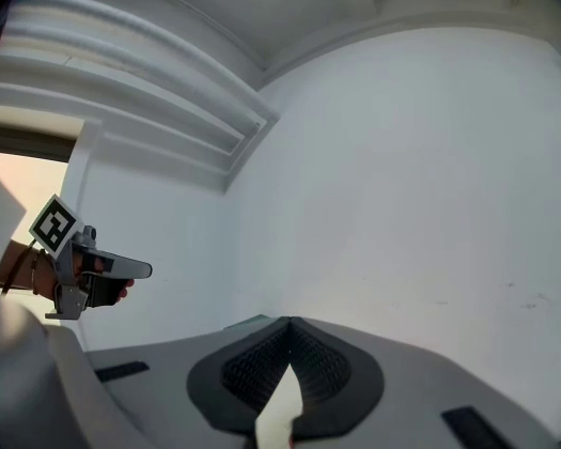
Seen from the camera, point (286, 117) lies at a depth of 95.1 cm.
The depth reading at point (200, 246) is 107.7 cm.
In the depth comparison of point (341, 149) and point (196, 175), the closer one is point (341, 149).
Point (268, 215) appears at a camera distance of 91.5 cm.
